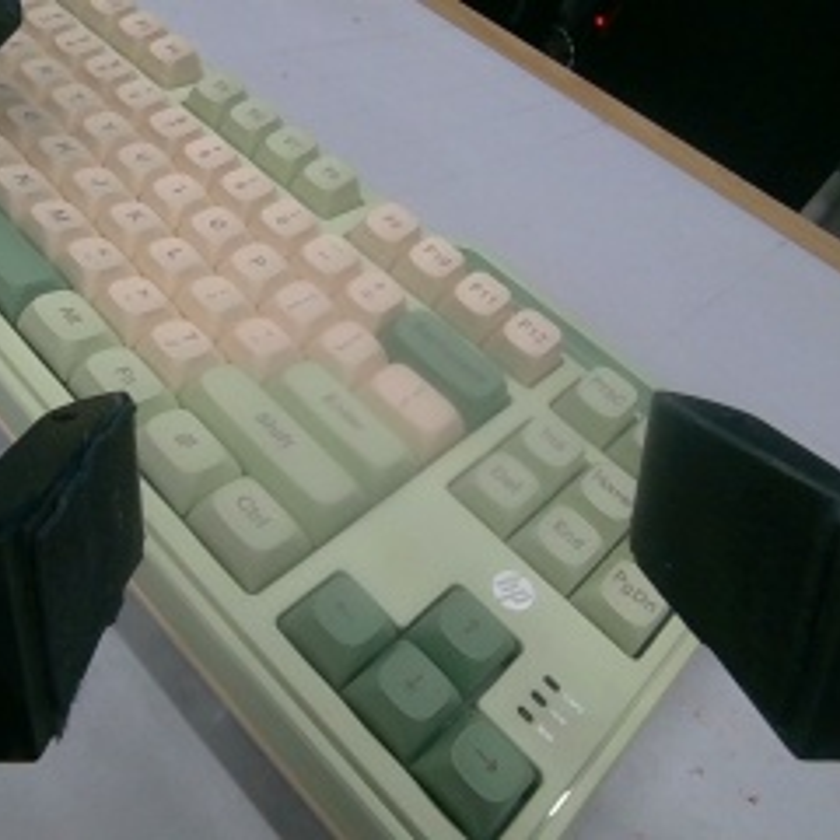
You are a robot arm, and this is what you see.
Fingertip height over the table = 8cm
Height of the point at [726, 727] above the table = 0cm
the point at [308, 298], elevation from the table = 3cm
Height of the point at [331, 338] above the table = 3cm
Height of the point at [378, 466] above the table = 3cm
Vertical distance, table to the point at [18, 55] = 3cm
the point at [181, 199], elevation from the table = 3cm
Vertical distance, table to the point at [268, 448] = 3cm
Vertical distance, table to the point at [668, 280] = 0cm
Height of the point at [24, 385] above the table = 2cm
